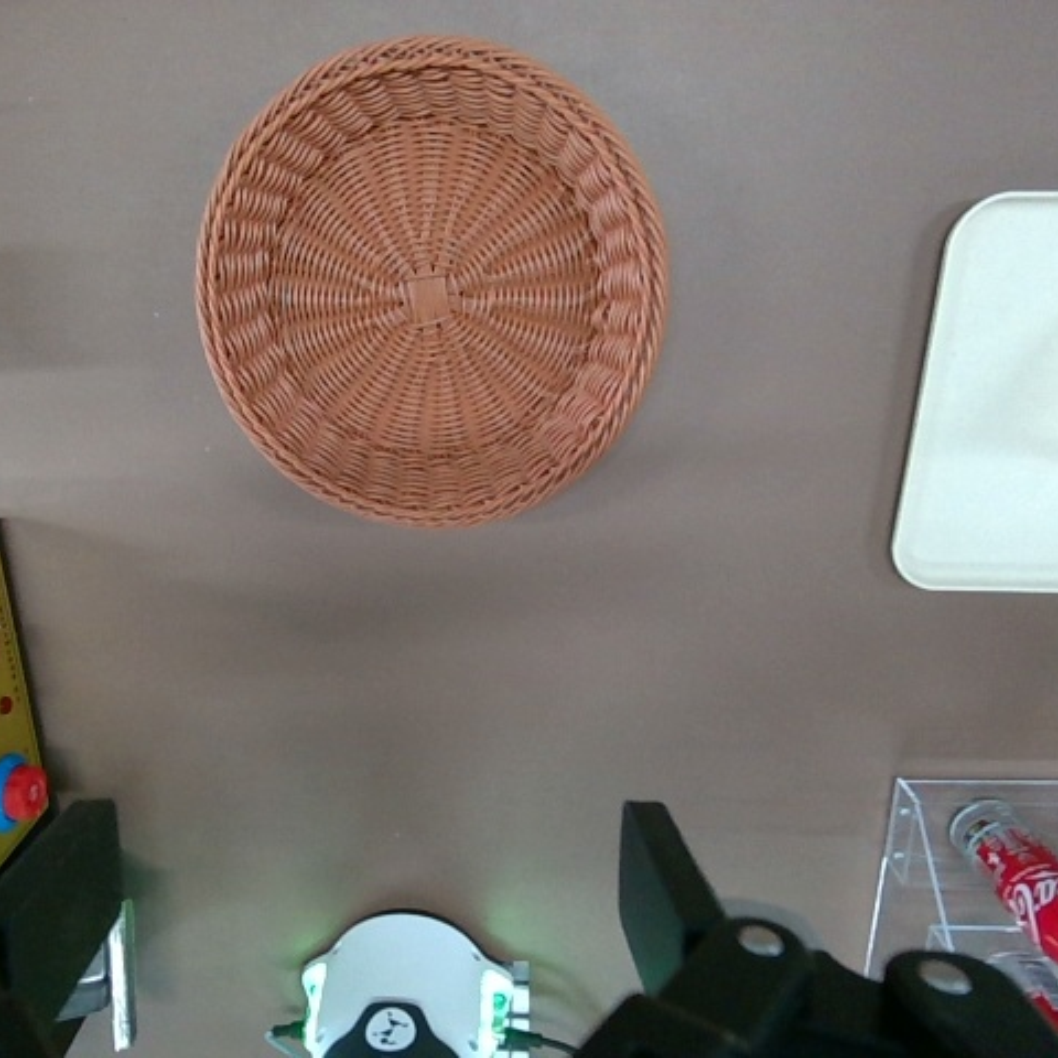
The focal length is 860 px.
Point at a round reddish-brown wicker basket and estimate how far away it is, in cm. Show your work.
Pixel: (430, 285)
Edges: (197, 282), (666, 282)
Size in pixels = 666 - 197 = 469 px
True size ≈ 29.0 cm
Depth = focal length · true size / size in pixels = 860 · 29.0 / 469 = 53.2 cm
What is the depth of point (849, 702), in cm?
65.7
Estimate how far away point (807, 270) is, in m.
0.557
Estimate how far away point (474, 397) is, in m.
0.591
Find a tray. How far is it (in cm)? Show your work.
Pixel: (1003, 508)
Edges: (1016, 192), (1016, 589)
Size in pixels = 589 - 192 = 397 px
True size ≈ 27.1 cm
Depth = focal length · true size / size in pixels = 860 · 27.1 / 397 = 58.7 cm
